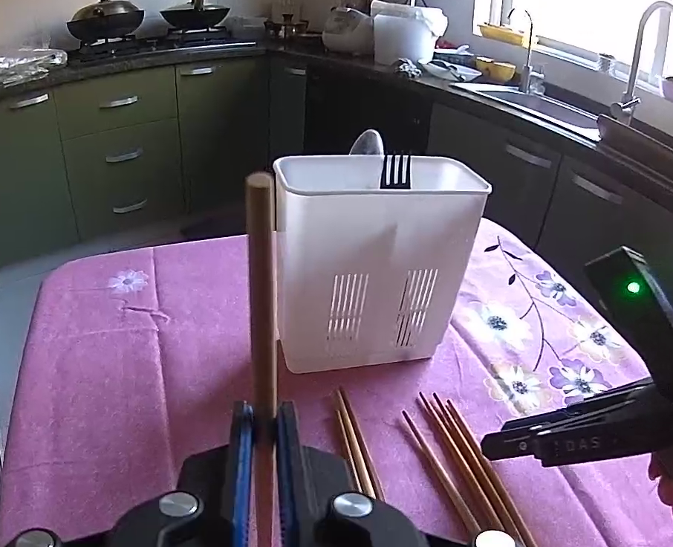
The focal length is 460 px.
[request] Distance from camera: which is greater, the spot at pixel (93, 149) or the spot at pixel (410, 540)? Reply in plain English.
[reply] Depth comparison of the spot at pixel (93, 149) and the spot at pixel (410, 540): the farther is the spot at pixel (93, 149).
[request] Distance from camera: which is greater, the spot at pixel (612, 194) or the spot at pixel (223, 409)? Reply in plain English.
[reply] Depth comparison of the spot at pixel (612, 194) and the spot at pixel (223, 409): the farther is the spot at pixel (612, 194).
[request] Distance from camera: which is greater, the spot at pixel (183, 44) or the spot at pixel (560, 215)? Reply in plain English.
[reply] Depth comparison of the spot at pixel (183, 44) and the spot at pixel (560, 215): the farther is the spot at pixel (183, 44).
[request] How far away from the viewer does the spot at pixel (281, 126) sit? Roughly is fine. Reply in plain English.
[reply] In this image, the depth of the spot at pixel (281, 126) is roughly 1.80 metres.
